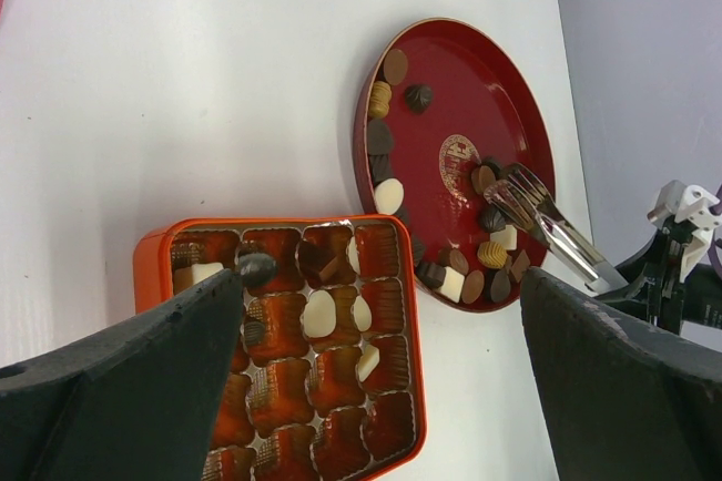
Q1. What left-right shift would put the TCP in line with the dark red plate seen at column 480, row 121? Answer in a sentence.
A1. In the left-right direction, the dark red plate is displaced from the claw by 11.2 cm right.

Q2. How far forward of the tool tip is the dark red plate, along the tool axis? Answer in a sentence.
A2. The approach-axis offset between the TCP and the dark red plate is 34.7 cm.

